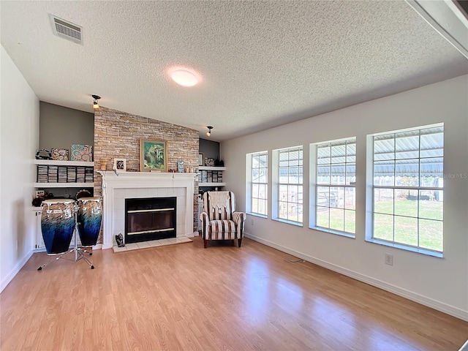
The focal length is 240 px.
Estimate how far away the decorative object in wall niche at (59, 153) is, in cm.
482.0
